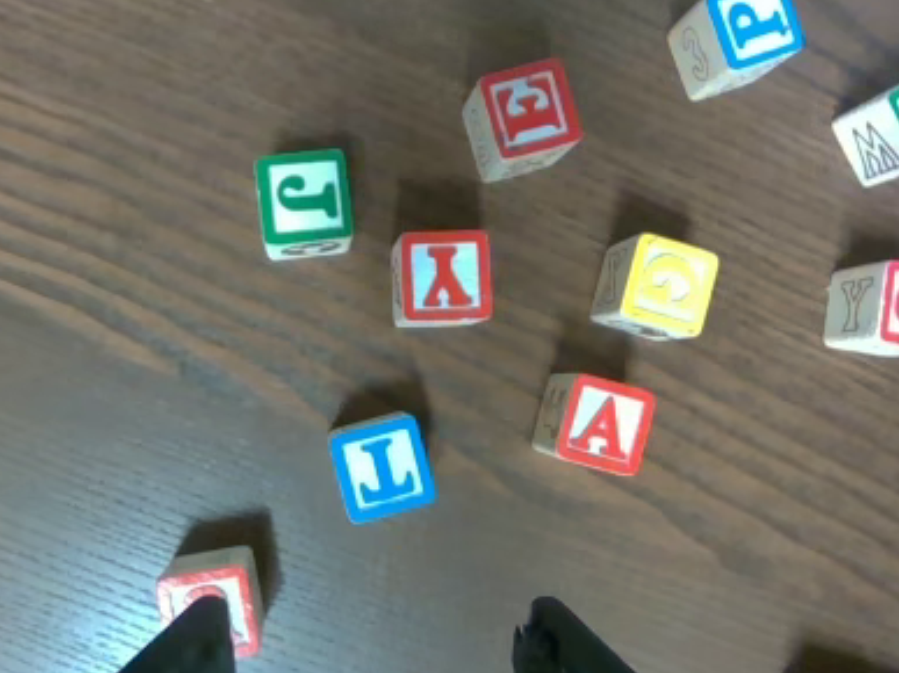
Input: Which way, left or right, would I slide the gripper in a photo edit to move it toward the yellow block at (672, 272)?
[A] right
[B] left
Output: A
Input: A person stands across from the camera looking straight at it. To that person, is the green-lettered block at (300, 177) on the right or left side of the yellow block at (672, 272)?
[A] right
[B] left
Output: A
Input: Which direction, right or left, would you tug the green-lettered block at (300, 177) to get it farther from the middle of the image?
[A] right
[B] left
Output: B
